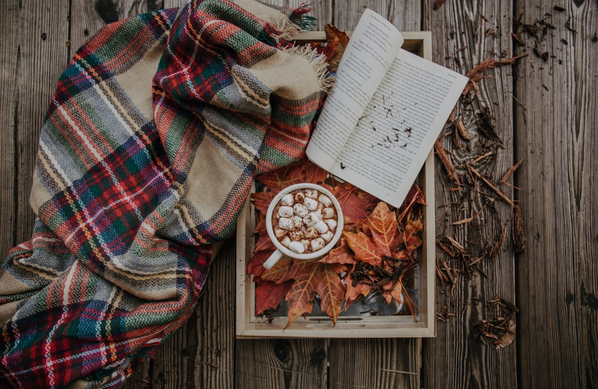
In this photo, of the white ceramic mug at pixel (287, 250) and the open book at pixel (383, 112), the more distant one is the open book.
Looking at the book page at pixel (354, 85) and the wooden tray at pixel (355, 321), the one that is larger in reality is the wooden tray.
A grasp on the white ceramic mug at pixel (287, 250) requires a jaw opening of about 9.0cm.
Edge to edge, the hot chocolate at pixel (304, 221) spans 7.8cm.
From the image, the width of the open book at pixel (383, 112) is estimated at 21.4cm.
